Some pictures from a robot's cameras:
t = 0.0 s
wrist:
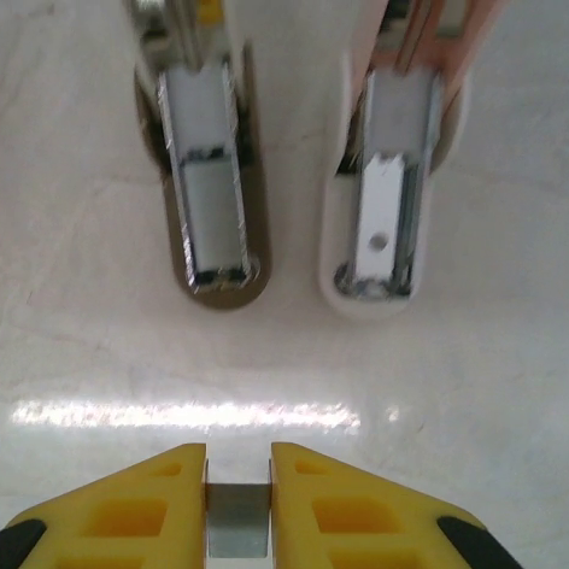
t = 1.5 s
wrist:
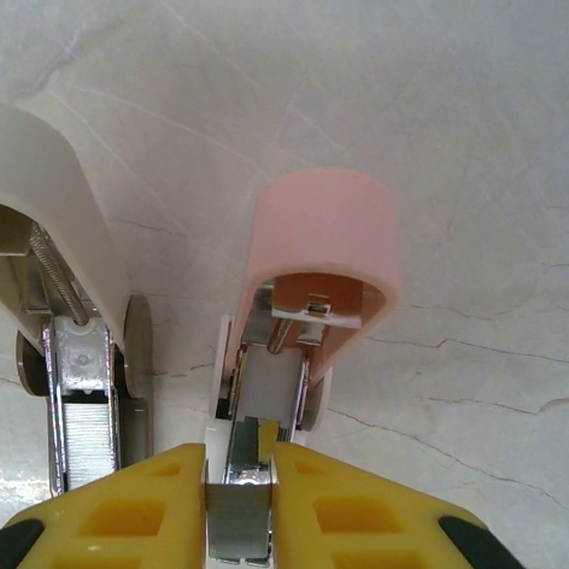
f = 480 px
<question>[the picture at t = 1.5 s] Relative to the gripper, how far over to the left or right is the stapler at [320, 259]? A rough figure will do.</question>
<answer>1 cm to the right</answer>
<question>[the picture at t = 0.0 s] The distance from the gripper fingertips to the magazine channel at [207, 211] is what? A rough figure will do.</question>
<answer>6 cm</answer>
